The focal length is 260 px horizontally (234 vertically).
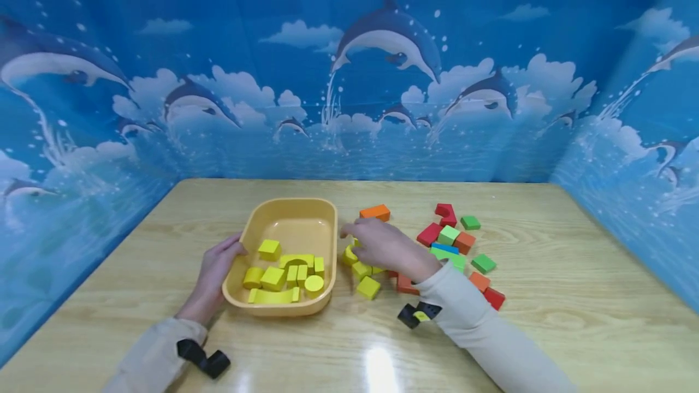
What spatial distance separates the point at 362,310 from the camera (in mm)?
406

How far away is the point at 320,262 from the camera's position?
1.452 feet

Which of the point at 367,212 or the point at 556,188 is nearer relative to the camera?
the point at 367,212

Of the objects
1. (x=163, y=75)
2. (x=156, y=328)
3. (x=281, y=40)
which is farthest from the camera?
(x=163, y=75)

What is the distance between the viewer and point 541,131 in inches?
22.33

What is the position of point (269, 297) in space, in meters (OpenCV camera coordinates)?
(-0.123, 0.170, 0.395)

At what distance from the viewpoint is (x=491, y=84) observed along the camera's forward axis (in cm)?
50.0

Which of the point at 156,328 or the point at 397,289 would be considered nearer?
the point at 156,328

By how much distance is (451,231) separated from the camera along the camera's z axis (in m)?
0.504

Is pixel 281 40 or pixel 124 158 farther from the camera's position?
pixel 124 158

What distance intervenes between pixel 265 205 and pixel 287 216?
0.049m

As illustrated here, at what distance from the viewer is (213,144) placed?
61.5 cm

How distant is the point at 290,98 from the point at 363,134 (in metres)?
0.174

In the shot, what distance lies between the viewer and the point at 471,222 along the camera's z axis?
0.541 m

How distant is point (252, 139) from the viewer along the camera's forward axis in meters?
0.585

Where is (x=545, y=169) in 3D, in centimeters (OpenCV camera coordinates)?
(50.1, -7.7, 66.4)

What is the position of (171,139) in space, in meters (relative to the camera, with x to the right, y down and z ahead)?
(-0.404, -0.144, 0.585)

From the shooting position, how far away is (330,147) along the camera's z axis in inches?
23.74

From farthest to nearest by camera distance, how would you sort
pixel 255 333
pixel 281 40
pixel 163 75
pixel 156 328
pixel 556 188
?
pixel 556 188 → pixel 163 75 → pixel 281 40 → pixel 255 333 → pixel 156 328

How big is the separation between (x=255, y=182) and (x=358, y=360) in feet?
1.667

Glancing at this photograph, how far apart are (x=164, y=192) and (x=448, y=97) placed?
0.695 meters

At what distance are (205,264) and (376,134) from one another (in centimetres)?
43.2

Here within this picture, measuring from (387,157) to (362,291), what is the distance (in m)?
0.350
